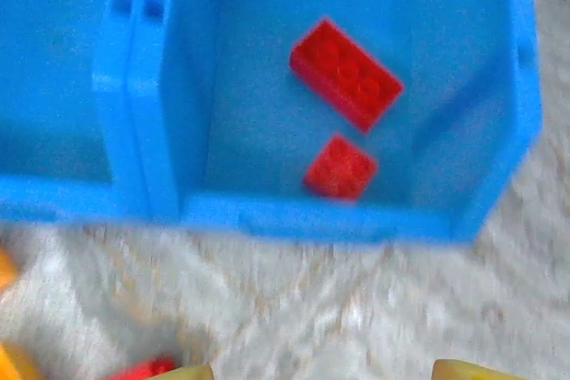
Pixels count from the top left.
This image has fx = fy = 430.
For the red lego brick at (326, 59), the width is 3.5 centimetres.
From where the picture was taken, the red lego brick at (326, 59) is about 25.1 centimetres away.
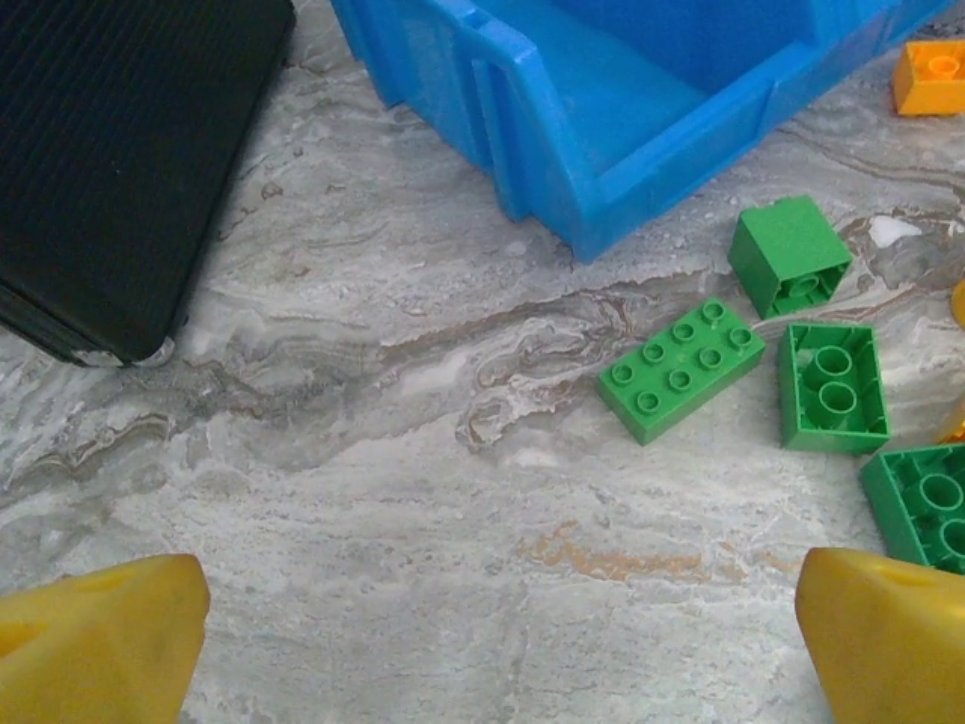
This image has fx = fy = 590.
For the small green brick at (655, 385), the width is 3.5 centimetres.
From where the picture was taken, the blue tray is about 34.8 centimetres away.
